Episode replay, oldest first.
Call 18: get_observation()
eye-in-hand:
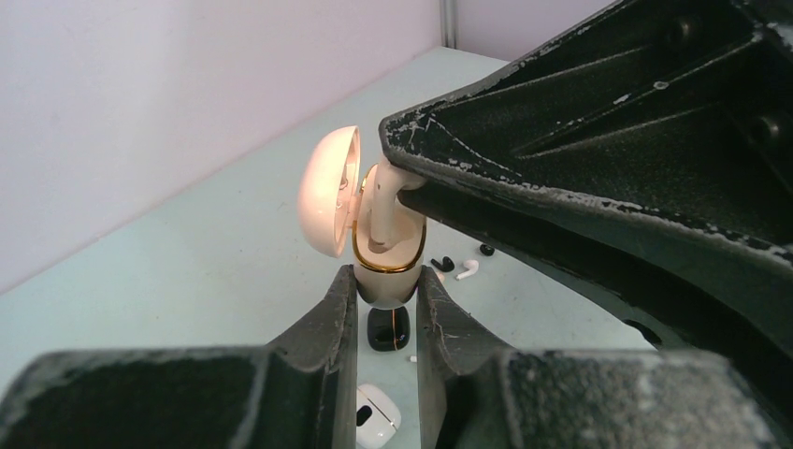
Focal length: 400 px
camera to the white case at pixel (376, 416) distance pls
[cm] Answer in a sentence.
It's about 34.9 cm away.
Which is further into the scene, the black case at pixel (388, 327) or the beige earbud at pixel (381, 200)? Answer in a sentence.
It would be the black case.
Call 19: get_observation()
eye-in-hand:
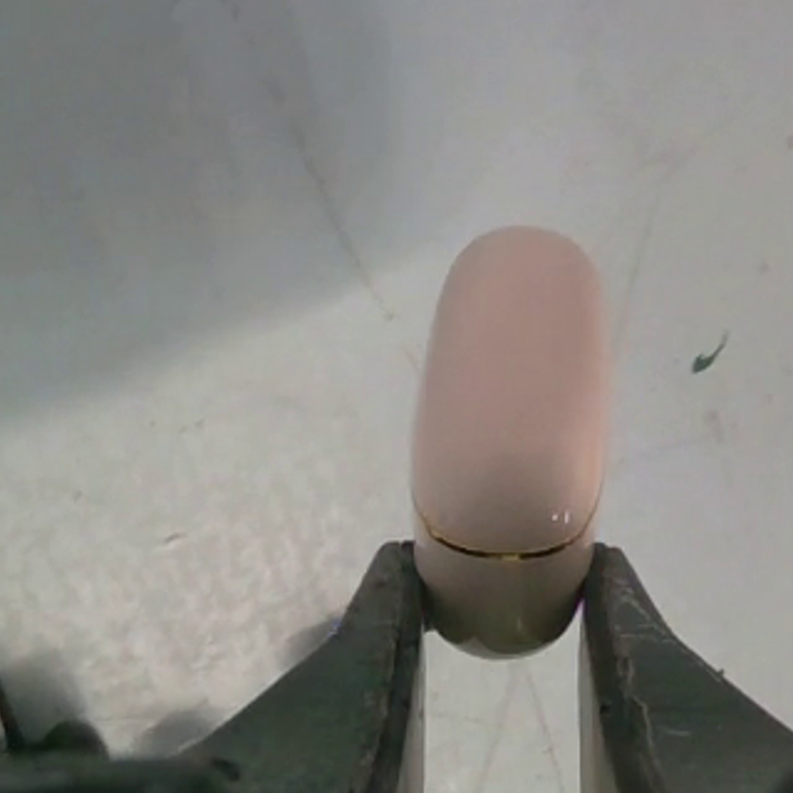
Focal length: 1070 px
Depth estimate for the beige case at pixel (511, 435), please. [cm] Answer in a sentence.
That's 11.5 cm.
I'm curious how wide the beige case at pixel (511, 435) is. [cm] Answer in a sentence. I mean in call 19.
I'd put it at 2.2 cm.
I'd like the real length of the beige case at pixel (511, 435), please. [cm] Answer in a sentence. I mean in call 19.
I'd put the beige case at pixel (511, 435) at 5.4 cm.
